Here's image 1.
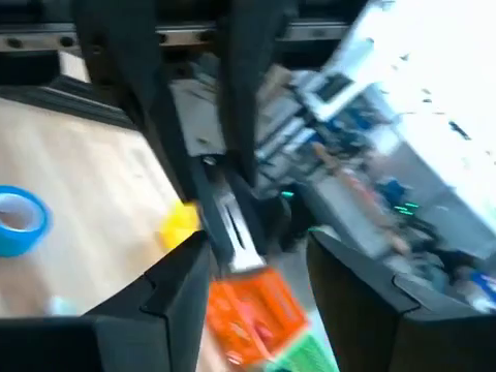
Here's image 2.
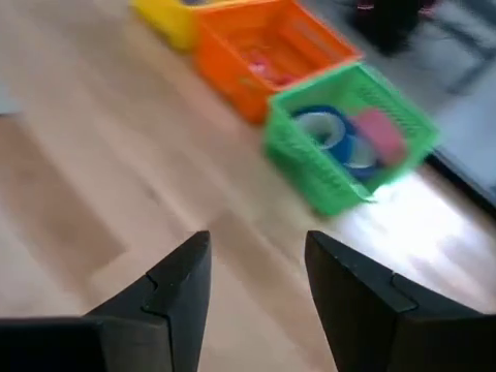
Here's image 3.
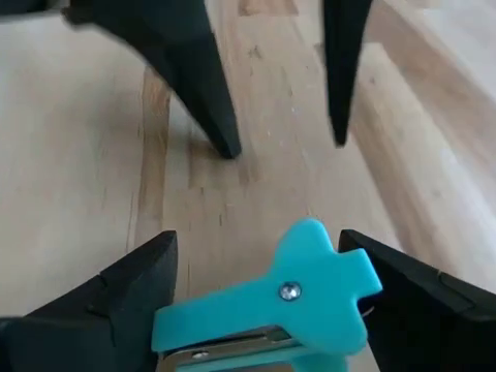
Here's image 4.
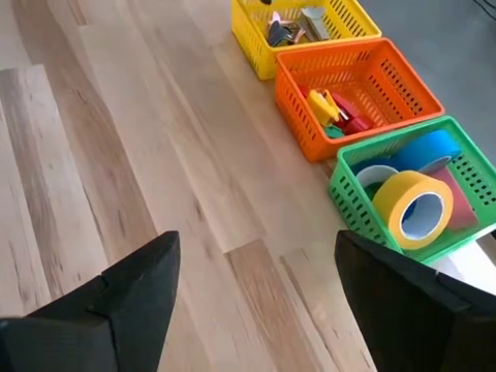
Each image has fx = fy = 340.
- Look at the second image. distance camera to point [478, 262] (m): 0.34
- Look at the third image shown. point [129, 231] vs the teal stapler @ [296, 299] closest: teal stapler @ [296, 299]
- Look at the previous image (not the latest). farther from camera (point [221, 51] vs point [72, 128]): point [221, 51]
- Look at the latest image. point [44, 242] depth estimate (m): 0.25
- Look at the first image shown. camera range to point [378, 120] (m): 3.26
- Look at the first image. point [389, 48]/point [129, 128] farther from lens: point [389, 48]
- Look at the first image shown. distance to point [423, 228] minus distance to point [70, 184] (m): 2.78
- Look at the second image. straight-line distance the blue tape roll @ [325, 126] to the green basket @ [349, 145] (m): 0.03
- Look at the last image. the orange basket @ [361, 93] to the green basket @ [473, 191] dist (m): 0.16
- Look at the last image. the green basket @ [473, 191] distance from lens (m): 0.34
